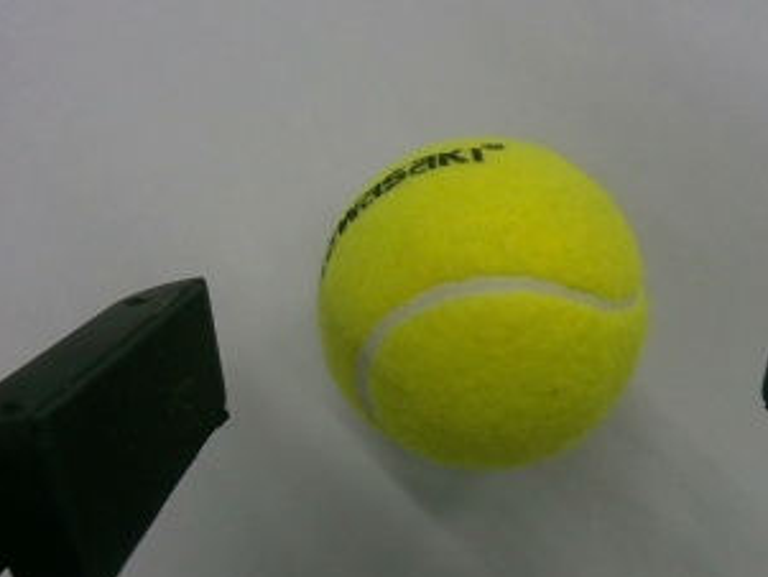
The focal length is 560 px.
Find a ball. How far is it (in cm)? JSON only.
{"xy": [483, 305], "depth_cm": 8.7}
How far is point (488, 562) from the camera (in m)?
0.13
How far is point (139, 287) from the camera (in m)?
0.15
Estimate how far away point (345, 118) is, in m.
0.16
